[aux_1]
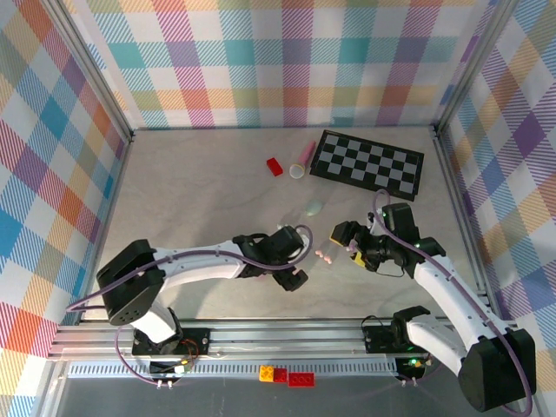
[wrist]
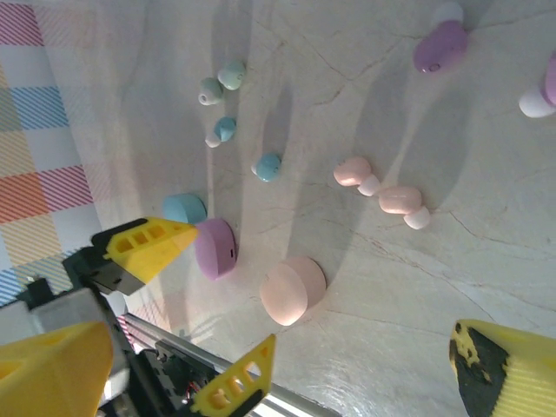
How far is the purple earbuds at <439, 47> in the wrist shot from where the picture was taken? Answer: 138 millimetres.
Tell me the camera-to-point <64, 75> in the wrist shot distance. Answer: 620 millimetres.
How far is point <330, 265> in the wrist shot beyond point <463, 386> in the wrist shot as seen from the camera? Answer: 151 millimetres.
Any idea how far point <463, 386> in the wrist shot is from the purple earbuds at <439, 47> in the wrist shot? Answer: 125 millimetres.
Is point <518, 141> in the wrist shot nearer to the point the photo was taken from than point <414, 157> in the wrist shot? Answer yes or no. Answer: Yes.
